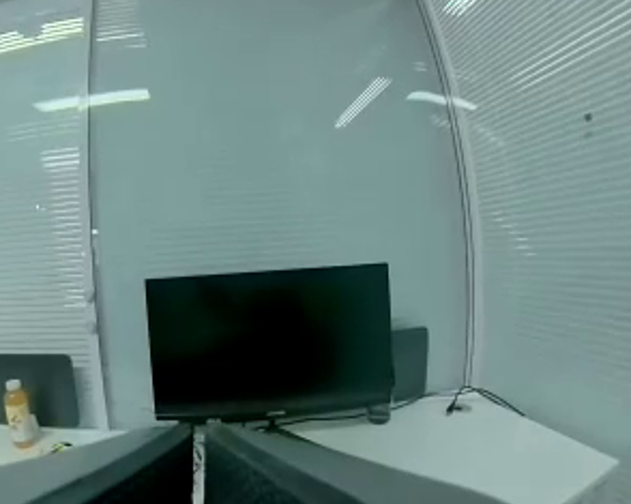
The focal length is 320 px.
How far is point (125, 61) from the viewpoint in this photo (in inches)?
33.18

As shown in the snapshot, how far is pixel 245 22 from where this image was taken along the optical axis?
3.234 feet

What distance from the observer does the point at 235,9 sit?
97.8cm

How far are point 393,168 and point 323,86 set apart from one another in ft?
1.151

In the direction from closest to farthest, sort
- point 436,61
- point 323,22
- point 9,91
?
point 9,91
point 323,22
point 436,61

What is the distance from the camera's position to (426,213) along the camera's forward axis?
1.146 metres

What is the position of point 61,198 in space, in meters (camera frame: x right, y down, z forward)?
(-0.724, -0.175, 0.750)

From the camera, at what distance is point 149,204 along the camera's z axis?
2.765ft

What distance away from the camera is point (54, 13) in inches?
30.09

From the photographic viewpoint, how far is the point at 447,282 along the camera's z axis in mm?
1163

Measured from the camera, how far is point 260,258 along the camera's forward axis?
0.944m

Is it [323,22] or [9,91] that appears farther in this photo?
[323,22]

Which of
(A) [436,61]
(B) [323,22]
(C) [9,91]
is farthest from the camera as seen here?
(A) [436,61]

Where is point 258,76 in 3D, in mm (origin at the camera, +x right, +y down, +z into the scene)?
(-153, -567, 982)

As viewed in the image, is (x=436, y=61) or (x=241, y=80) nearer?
(x=241, y=80)

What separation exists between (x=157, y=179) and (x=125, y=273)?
296 mm

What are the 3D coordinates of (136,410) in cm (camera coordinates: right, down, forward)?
(-50.3, 47.8, 79.0)

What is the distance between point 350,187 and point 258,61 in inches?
19.91

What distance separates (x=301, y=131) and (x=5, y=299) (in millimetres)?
1065

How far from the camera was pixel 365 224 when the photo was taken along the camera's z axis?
106.5 centimetres

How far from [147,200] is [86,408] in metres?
0.663

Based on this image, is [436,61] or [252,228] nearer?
[252,228]

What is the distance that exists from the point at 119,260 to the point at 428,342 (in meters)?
1.007
